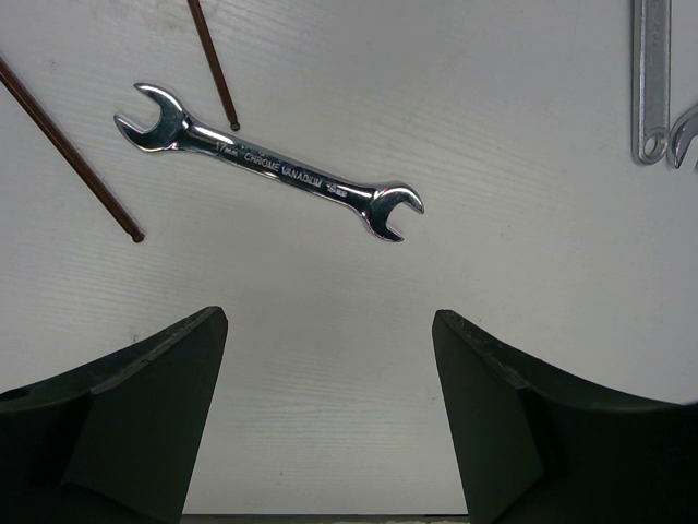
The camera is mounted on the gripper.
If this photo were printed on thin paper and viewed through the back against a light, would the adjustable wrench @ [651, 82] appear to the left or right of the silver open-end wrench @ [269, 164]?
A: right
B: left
B
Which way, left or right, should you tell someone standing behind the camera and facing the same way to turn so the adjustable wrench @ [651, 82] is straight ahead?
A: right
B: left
A
